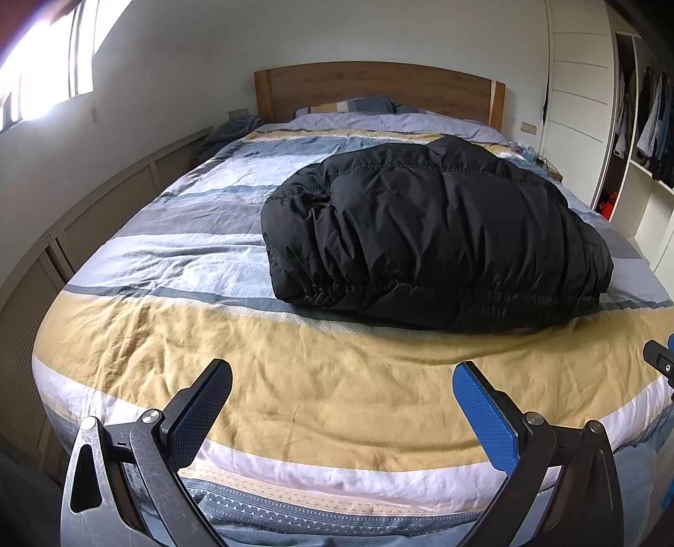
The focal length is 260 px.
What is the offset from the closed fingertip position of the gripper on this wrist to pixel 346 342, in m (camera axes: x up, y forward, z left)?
(-0.030, 0.161, -0.006)

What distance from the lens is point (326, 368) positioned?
0.267 meters

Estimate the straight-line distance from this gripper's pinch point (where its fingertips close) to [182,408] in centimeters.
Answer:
8.2

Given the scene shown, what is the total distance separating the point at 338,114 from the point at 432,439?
5.420 feet

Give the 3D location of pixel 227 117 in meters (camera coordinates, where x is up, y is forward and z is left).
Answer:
(1.329, 1.579, 0.898)

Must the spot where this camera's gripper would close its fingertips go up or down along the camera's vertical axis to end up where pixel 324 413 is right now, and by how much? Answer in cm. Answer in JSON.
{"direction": "down", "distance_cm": 9.0}

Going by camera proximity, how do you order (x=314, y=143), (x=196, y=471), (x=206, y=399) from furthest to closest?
(x=314, y=143) → (x=196, y=471) → (x=206, y=399)

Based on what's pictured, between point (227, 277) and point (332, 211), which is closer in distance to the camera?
point (332, 211)

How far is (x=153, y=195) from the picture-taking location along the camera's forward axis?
3.884 ft

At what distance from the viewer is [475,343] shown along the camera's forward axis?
0.911ft

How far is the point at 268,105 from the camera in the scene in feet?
4.912

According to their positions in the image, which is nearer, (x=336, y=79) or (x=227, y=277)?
(x=227, y=277)

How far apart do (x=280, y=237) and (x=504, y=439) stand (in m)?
0.266

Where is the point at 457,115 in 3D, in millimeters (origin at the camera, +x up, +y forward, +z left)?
(1241, 1449, -846)

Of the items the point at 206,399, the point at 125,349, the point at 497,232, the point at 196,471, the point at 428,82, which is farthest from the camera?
the point at 428,82

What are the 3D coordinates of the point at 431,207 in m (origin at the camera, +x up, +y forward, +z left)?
(0.083, 0.253, -0.094)

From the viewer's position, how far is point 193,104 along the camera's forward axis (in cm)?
128.5

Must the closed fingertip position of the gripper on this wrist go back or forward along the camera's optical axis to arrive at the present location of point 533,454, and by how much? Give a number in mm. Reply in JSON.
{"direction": "back", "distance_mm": 84}

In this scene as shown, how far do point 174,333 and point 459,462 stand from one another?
1.207 ft

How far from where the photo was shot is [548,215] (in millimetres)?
243

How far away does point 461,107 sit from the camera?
140.2cm

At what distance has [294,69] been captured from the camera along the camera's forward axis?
4.346 ft

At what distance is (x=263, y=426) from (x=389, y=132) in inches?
58.41

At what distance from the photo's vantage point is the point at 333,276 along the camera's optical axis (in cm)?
26.2

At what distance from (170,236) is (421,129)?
55.46 inches

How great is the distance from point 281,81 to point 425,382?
1.988m

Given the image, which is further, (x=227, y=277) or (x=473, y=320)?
(x=227, y=277)
